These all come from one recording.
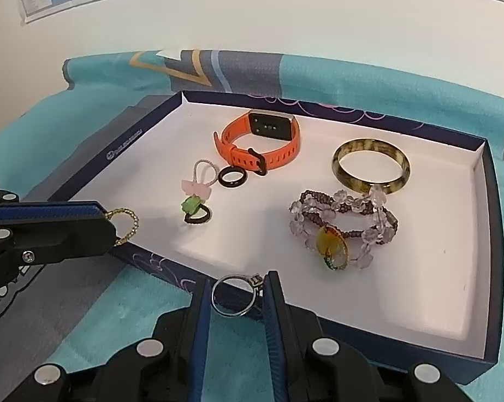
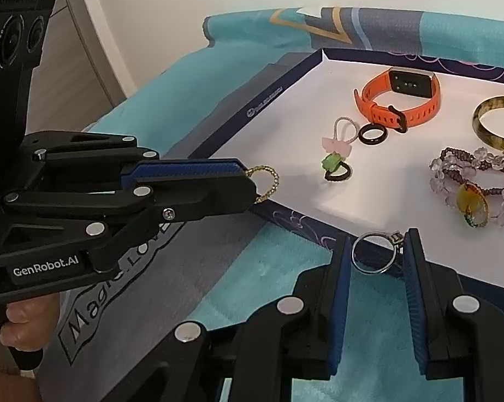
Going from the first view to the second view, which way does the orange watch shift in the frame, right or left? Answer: Right.
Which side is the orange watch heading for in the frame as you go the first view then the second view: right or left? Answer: Right.
